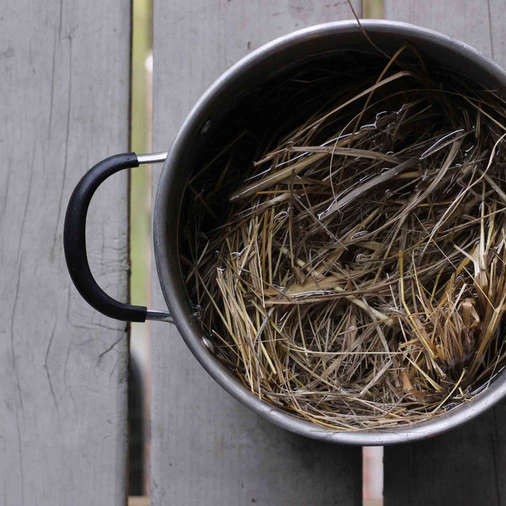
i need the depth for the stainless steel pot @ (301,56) 47.0 cm
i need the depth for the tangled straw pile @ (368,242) 53.5 cm
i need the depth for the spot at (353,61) 49.5 cm
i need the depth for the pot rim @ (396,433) 43.4 cm
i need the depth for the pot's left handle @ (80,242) 45.0 cm
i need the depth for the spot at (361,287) 53.0 cm
